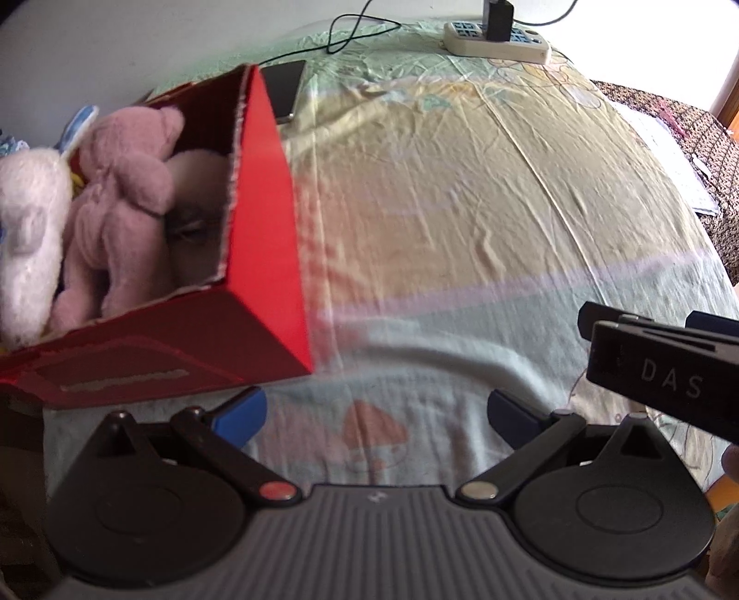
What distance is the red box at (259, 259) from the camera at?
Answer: Somewhere near 151 millimetres.
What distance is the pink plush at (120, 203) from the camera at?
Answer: Somewhere near 132 millimetres.
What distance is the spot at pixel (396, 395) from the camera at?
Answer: Somewhere near 216 millimetres.
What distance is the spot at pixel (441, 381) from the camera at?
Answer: Somewhere near 218 millimetres.
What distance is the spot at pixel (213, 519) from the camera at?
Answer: Somewhere near 47 millimetres.
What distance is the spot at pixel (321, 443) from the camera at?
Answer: Somewhere near 205 millimetres.
